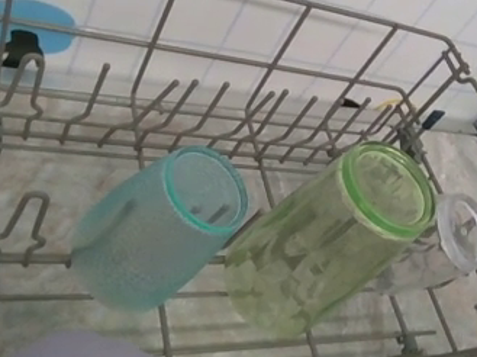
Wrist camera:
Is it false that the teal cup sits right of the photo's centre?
yes

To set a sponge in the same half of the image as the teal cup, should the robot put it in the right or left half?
left

